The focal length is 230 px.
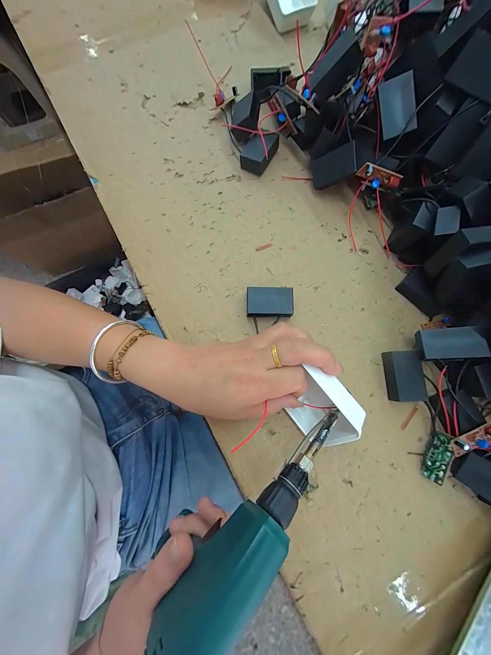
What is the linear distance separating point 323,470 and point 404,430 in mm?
90

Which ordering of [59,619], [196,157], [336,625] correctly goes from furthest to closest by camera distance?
[196,157] > [336,625] > [59,619]

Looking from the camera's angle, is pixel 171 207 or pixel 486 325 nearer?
pixel 486 325

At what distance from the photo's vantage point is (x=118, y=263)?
98.2 cm

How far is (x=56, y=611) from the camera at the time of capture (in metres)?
0.154

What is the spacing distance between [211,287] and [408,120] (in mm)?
247

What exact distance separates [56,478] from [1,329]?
0.141 m

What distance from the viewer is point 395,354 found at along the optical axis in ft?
0.736

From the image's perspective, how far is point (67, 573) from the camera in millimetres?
167

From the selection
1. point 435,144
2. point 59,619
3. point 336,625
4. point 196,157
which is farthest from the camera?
point 196,157

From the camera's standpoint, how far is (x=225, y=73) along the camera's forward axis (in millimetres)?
312

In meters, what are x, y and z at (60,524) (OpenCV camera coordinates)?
(-0.141, 0.150, 0.173)

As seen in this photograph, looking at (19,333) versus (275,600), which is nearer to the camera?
(19,333)

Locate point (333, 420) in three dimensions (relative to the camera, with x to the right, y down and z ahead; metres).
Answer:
(0.073, 0.077, 0.189)

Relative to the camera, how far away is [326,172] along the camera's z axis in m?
0.253

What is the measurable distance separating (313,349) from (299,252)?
140 millimetres

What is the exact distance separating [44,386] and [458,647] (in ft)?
1.320

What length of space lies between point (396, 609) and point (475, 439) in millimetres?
159

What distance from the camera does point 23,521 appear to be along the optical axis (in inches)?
6.08

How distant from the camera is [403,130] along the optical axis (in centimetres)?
21.6

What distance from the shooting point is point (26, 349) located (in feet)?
0.719

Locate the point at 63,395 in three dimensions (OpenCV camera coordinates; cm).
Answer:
(-17.8, 6.6, 22.3)

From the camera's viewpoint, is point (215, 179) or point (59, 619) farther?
point (215, 179)
